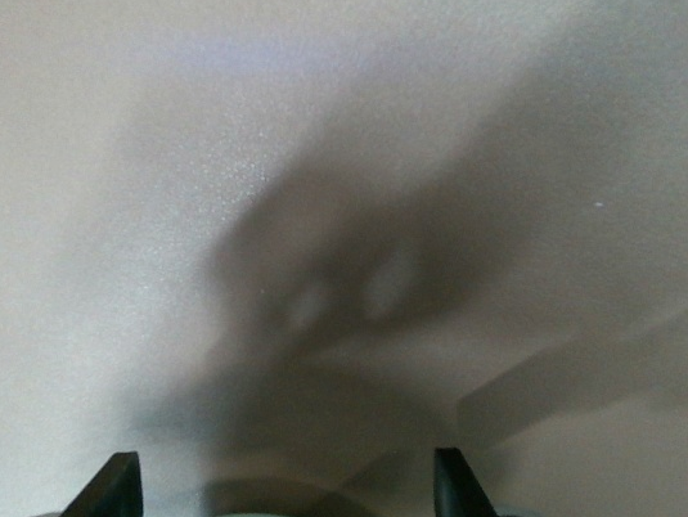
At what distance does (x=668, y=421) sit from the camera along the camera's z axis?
0.144 meters

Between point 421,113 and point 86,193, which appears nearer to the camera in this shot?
point 421,113

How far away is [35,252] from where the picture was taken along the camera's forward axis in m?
0.161

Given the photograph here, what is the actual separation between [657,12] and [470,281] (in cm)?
7.1

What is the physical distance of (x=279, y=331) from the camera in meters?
0.156

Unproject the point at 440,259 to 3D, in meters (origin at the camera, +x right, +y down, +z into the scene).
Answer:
(0.026, 0.000, 0.136)

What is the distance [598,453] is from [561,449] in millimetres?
11

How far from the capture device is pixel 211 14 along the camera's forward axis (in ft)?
0.392

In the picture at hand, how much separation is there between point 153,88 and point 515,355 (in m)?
0.124

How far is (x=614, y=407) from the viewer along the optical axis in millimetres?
145

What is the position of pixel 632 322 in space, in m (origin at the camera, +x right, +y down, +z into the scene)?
(0.076, 0.017, 0.133)

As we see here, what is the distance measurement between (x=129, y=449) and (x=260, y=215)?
12.2 cm

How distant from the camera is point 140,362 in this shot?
0.567 ft

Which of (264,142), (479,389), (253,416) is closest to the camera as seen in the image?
(264,142)

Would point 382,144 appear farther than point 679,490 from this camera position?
No

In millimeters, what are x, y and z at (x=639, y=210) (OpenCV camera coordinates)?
(70, -11, 121)

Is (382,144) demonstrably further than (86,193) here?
No

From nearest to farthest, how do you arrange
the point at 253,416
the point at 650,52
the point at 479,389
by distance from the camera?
the point at 650,52 < the point at 479,389 < the point at 253,416

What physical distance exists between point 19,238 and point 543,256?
0.530ft

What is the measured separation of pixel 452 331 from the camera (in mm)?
144

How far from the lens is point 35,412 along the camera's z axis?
0.196 metres

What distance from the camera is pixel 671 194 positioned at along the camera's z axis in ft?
0.389

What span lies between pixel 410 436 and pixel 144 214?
0.363 feet
